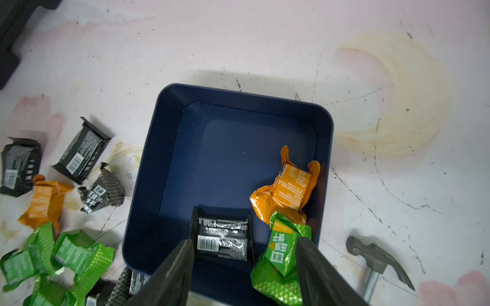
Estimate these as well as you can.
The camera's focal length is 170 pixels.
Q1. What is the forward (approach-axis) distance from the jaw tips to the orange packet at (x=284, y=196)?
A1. 3.5 inches

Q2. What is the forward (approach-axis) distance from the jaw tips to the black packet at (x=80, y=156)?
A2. 5.9 inches

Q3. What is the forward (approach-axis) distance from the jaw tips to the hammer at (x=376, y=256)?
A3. 2.1 inches

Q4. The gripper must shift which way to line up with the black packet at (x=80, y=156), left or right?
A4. left

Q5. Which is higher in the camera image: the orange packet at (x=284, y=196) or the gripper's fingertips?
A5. the orange packet at (x=284, y=196)

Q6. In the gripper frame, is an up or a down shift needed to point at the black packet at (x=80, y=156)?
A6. down

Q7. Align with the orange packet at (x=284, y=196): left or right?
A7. right

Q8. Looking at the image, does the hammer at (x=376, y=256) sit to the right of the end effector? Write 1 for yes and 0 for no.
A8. 1

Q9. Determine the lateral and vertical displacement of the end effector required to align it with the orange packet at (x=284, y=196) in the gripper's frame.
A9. right 1.8 inches and down 1.7 inches

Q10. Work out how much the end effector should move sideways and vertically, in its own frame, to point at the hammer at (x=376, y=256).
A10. right 5.5 inches and down 3.4 inches

